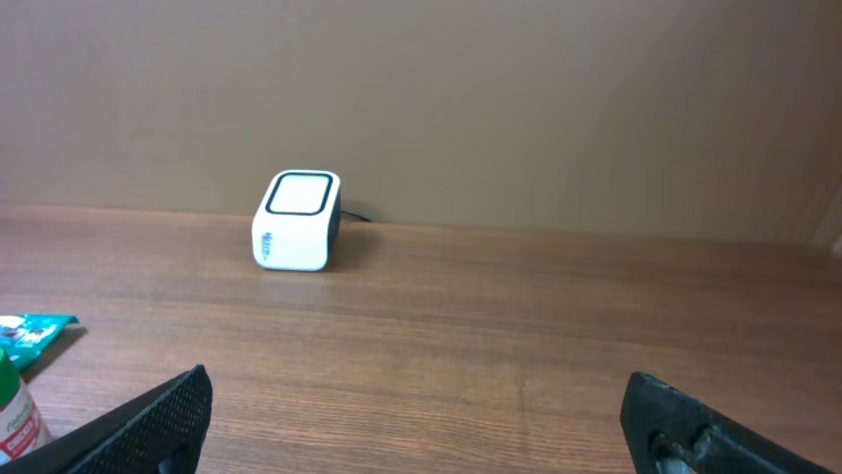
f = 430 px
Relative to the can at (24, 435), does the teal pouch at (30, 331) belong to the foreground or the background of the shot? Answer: the background
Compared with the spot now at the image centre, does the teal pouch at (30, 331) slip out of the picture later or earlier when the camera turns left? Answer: later
